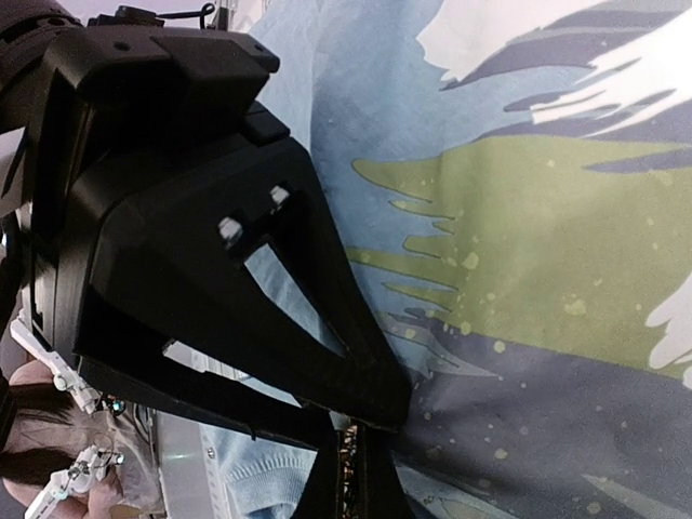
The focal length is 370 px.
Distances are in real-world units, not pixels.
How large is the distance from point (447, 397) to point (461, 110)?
0.077 m

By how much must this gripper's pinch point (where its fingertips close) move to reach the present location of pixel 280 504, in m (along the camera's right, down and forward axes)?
(-0.026, 0.057, 0.044)

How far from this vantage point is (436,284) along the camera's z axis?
9.8 cm

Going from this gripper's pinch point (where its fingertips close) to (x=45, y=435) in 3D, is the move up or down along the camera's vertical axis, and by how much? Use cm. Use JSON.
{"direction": "down", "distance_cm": 38.1}

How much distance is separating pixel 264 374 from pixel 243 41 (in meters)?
0.083

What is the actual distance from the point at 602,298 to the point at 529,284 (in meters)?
0.018

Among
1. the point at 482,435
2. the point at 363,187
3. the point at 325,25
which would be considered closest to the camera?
the point at 482,435

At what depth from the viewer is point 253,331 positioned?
68mm

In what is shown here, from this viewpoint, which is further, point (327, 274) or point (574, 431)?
point (327, 274)

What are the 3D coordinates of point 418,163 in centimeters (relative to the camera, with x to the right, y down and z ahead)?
(2.4, -2.8, 10.7)

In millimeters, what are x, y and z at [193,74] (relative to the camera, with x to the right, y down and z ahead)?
(-28, -35, 63)

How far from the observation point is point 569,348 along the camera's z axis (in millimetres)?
66

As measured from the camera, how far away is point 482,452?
0.077 metres

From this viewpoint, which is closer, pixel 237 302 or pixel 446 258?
pixel 237 302

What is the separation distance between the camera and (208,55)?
0.070 metres

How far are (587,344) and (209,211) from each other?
0.263 feet

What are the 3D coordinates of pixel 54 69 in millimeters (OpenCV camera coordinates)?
(-45, -30, 43)

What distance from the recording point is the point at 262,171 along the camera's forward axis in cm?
8.7

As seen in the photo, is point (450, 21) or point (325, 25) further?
point (325, 25)

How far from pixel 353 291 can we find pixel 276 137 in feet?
0.155

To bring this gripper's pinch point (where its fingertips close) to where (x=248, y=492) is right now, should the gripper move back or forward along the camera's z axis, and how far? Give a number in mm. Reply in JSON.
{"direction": "forward", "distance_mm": 54}

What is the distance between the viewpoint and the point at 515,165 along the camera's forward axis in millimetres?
80

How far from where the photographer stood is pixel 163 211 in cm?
5.9

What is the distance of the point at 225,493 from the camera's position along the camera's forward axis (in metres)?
0.244

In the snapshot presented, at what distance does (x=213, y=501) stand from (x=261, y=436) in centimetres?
26.3

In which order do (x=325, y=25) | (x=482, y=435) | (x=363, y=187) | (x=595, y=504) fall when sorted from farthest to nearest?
(x=325, y=25) > (x=363, y=187) > (x=482, y=435) > (x=595, y=504)

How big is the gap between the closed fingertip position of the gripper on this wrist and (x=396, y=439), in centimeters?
1.7
